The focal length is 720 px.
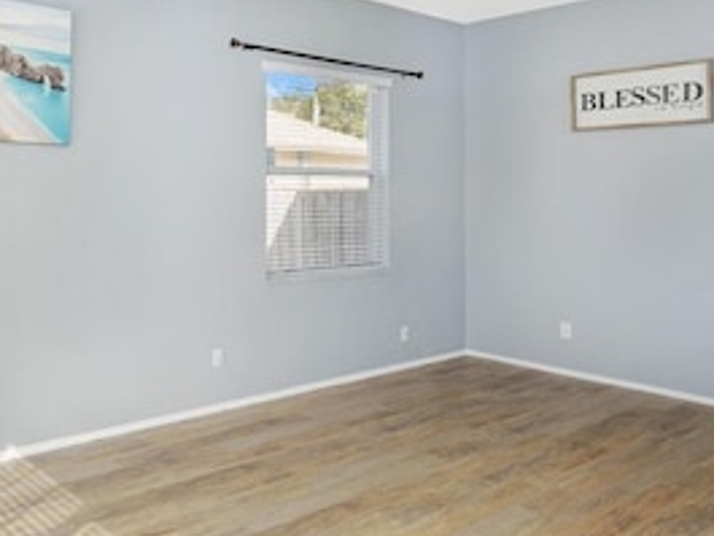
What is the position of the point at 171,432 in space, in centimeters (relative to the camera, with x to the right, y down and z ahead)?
(-105, 89, 398)

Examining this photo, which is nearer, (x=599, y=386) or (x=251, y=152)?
(x=251, y=152)

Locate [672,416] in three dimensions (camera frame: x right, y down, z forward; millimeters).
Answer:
(1793, 828, 4828)

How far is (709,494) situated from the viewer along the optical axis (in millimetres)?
3651

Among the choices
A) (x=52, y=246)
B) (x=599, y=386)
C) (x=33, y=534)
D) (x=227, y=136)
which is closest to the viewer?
(x=33, y=534)

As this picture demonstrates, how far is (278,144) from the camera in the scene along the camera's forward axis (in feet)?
15.3

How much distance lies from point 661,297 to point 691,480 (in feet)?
5.67

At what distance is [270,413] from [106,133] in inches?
76.2

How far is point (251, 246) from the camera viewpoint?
4.49 m

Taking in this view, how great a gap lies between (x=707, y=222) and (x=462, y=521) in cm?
290

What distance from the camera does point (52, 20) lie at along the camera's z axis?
3314 millimetres

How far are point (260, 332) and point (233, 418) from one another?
22.5 inches

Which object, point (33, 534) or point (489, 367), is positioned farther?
point (489, 367)

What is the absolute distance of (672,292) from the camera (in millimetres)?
5220

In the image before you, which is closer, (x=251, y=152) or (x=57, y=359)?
(x=57, y=359)

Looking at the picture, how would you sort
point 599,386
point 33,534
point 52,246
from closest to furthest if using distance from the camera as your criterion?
point 33,534, point 52,246, point 599,386

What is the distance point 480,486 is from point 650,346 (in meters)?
2.30

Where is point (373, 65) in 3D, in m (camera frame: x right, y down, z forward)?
(0.08, -1.48, 5.15)

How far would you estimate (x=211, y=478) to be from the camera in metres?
3.43

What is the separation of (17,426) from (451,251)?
3.62m

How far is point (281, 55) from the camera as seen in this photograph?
14.8 ft

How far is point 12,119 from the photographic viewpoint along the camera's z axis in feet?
10.6

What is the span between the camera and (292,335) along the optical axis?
4.80 meters
